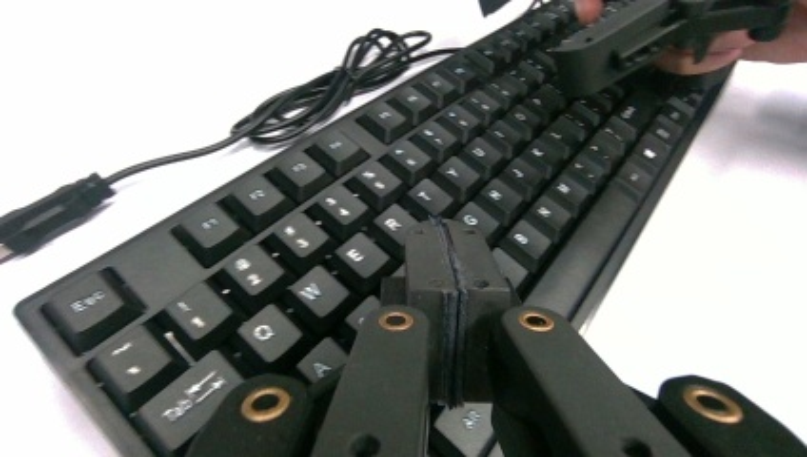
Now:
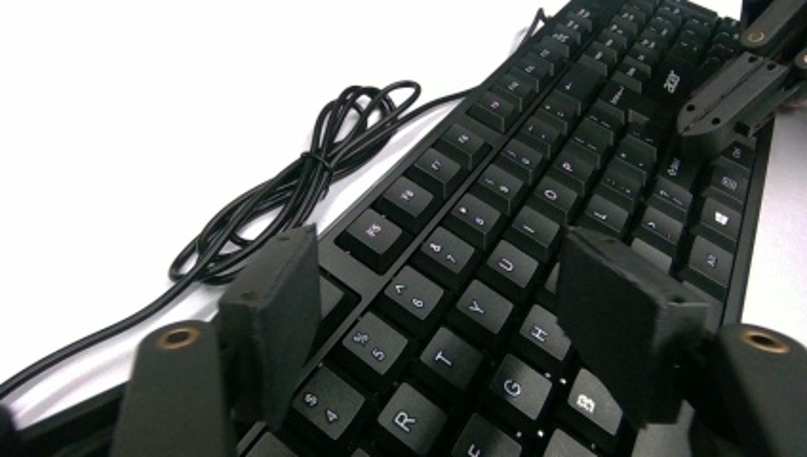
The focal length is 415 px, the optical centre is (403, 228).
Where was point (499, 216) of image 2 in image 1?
[478, 123]
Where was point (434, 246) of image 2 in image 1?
[428, 132]
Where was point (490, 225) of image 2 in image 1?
[470, 127]
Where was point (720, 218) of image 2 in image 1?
[648, 153]
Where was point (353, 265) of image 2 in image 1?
[366, 136]
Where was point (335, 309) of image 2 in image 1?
[350, 157]
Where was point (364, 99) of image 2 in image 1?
[385, 40]
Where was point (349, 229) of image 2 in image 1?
[367, 113]
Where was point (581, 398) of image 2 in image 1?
[519, 235]
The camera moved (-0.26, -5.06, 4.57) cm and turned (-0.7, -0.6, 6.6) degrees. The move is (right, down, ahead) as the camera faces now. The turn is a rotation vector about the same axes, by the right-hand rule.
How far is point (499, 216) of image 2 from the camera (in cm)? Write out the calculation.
Match in image 1: (478, 123)
Lens distortion: small
Corrected for the turn = (478, 123) rotated by (0.7, 0.6, -6.6) degrees = (470, 109)
Shift in y = 109 - 216 = -107 px
Pixels from centre = 109 - 228 = -119 px
Depth = (focal length * move down - pixels from centre * move ahead) / shift = (415 * (-5.06) - (-119) * 4.57) / (-107) = (-2099.9 - (-543.83)) / (-107) = -1556.07 / (-107) = 14.5 cm
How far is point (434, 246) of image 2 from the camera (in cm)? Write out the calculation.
Match in image 1: (428, 132)
Lens distortion: small
Corrected for the turn = (428, 132) rotated by (0.7, 0.6, -6.6) degrees = (421, 124)
Shift in y = 124 - 246 = -122 px
Pixels from centre = 124 - 228 = -104 px
Depth = (focal length * move down - pixels from centre * move ahead) / shift = (415 * (-5.06) - (-104) * 4.57) / (-122) = (-2099.9 - (-475.28)) / (-122) = -1624.62 / (-122) = 13.3 cm
